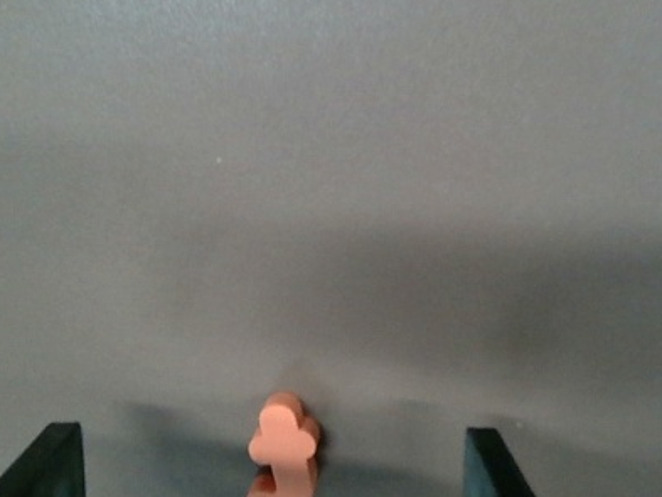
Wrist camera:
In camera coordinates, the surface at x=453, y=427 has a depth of 165 mm.
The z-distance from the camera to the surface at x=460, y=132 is 150 mm.
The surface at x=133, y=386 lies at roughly 172 mm from the camera.
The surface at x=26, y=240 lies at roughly 167 mm from the camera.
